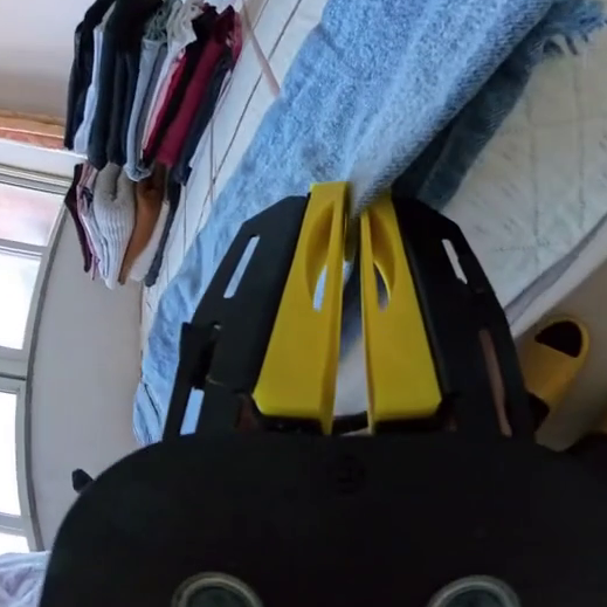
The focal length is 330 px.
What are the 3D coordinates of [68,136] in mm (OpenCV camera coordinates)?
(-564, -343, 589)

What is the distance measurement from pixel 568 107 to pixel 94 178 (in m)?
1.053

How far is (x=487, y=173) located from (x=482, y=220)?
0.027 meters

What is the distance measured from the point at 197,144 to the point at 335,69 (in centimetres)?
62.0

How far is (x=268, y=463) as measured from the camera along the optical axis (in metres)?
0.054

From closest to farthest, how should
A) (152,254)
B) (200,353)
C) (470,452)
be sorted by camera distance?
(470,452), (200,353), (152,254)

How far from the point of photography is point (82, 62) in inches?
18.06

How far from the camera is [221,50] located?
0.525m

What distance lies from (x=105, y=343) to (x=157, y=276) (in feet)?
2.549

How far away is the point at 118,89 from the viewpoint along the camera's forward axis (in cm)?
51.6

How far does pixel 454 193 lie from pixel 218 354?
149mm

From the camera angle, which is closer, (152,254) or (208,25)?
(208,25)

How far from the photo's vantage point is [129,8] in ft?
1.338

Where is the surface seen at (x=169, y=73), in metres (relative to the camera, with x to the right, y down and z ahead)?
(-0.294, -0.442, 0.527)

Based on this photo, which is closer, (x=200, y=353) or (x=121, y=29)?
(x=200, y=353)

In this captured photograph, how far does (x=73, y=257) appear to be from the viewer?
1.635 meters

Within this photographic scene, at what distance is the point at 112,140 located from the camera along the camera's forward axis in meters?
0.633

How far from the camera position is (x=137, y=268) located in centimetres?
107.2

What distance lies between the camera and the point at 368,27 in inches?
6.56

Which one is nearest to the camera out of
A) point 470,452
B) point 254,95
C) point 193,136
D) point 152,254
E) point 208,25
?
point 470,452

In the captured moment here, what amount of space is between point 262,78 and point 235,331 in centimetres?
43.5

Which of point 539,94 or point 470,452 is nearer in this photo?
point 470,452

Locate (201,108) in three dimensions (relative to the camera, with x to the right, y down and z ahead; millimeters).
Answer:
(-244, -420, 628)
